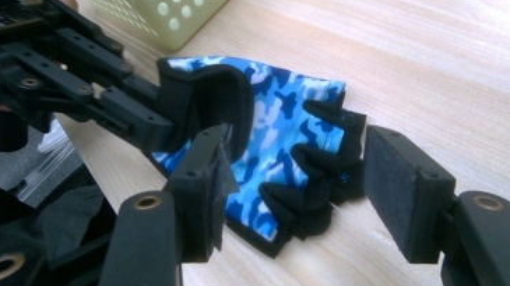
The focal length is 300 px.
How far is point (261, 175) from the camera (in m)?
0.155
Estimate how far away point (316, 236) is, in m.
0.149
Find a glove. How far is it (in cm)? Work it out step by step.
Location: (295, 168)
Endpoints: (254, 62), (320, 232)
Size in pixels = √((320 − 254)² + (232 − 62)²) = 182 px
Physical size ≈ 9.5 cm
Distance = focal length × physical size / size in pixels = 300 × 9.5 / 182 = 15.7 cm
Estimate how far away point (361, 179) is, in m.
0.151
